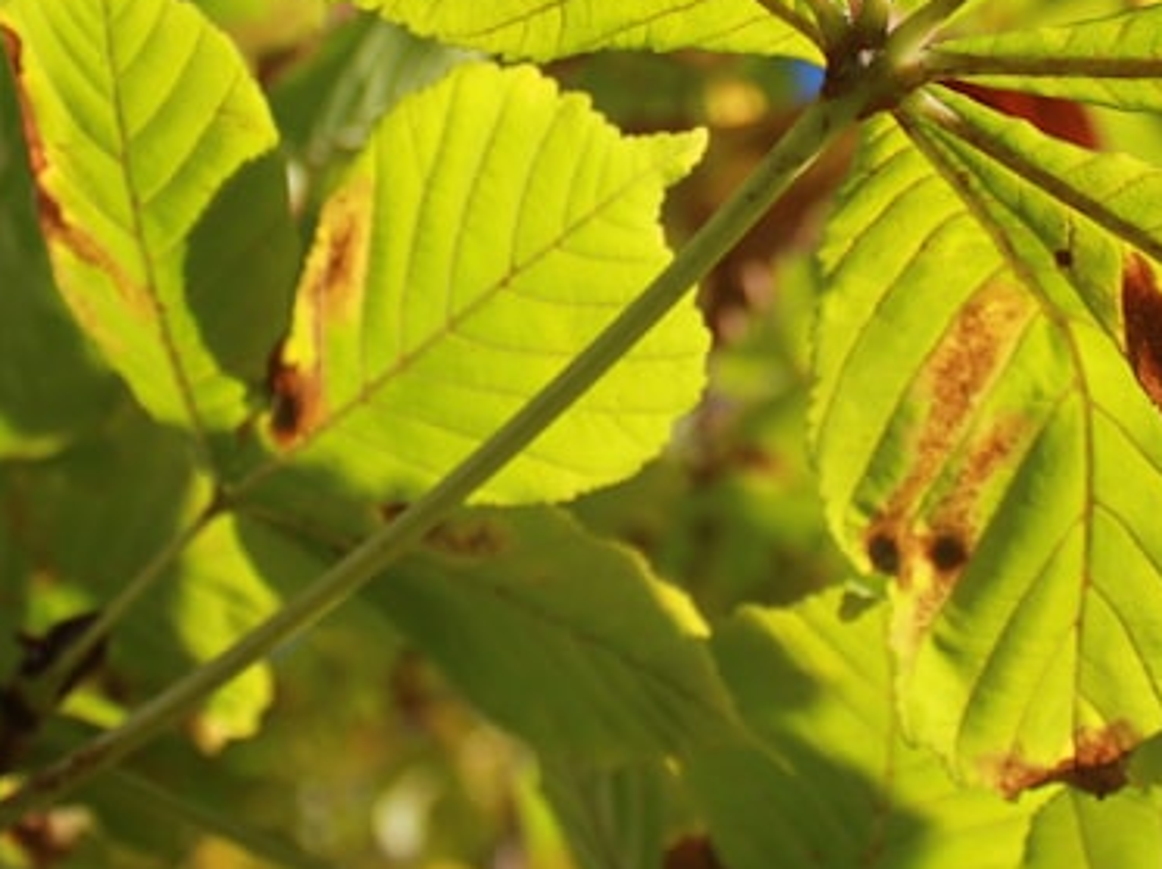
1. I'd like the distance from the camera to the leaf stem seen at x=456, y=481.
around 35.0 cm
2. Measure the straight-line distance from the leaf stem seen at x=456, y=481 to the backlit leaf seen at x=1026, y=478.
around 6.3 cm
